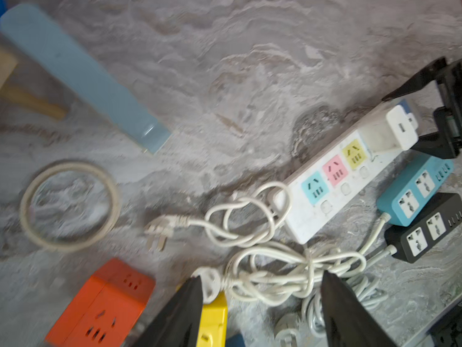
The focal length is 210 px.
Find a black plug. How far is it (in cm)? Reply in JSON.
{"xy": [441, 215], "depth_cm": 36.1}
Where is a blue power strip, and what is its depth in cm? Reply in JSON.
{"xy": [419, 181], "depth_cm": 35.4}
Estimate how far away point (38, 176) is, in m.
0.232
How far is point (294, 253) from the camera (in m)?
0.302
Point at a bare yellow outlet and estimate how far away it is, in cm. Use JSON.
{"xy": [354, 153], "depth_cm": 32.0}
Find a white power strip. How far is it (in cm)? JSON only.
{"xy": [327, 181], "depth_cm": 30.3}
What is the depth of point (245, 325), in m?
0.288
